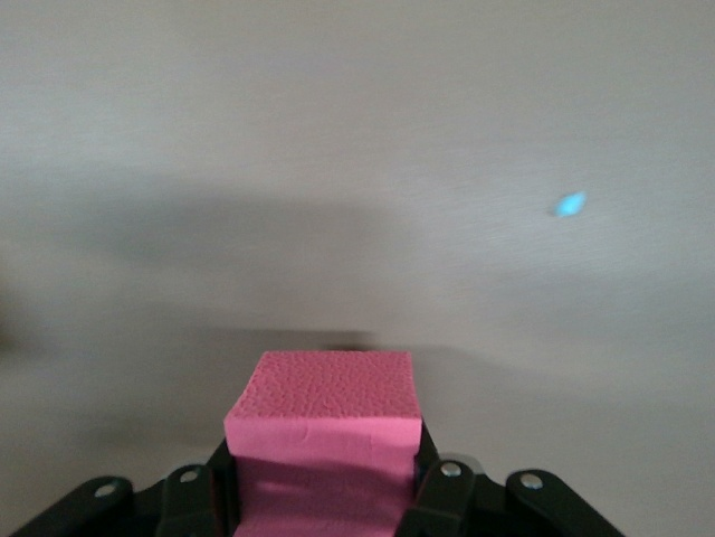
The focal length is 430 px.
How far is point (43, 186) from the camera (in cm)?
20.8
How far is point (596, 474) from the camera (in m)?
0.221
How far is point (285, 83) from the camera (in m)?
0.202
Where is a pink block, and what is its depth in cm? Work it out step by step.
Position in the image: (324, 425)
Edges: (228, 444), (418, 444)
Apparent size = 418 - 228 = 190 px
Real size: about 5.5 cm
Depth = focal length * real size / apparent size = 430 * 5.5 / 190 = 12.4 cm
